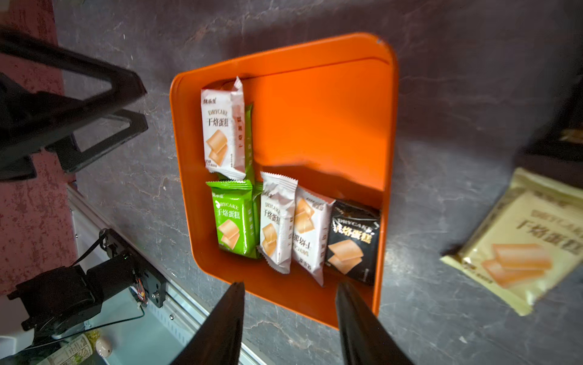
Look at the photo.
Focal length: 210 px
Quick one: depth of the white packet at (221, 104)?
0.197 meters
Depth of the box from the viewer?
0.180 meters
How long is the bright green packet at (231, 193), measured along its longest visible side?
0.076 meters
Say the depth of the bright green packet at (231, 193).
0.216 meters
